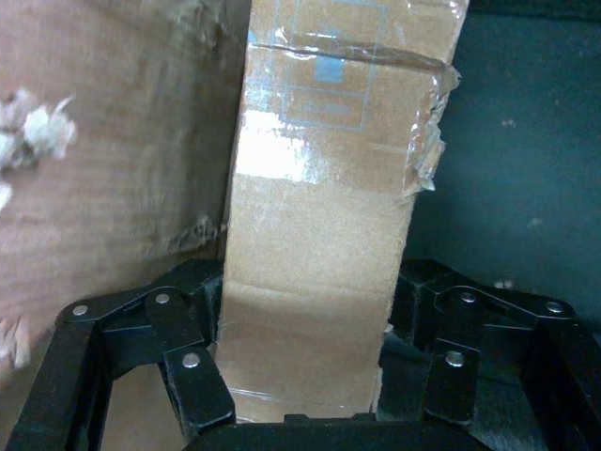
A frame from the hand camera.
- What's the camera depth reading for the box located at 321,235, in inches? Return JSON.
- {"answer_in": 4.9}
- Is the spot at 284,147 nearer to the point the photo was taken from than the spot at 599,81? Return JSON.
- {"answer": true}
- Which is closer: the spot at 313,116, the spot at 564,49? Return JSON.
- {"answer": "spot at 313,116"}
- What distance separates the spot at 584,196 from the camera, in inches? Return JSON.
- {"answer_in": 8.5}
- Please estimate how far the box located at 321,235 lies from the spot at 313,116. (in inches) Return JSON.
- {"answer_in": 1.4}
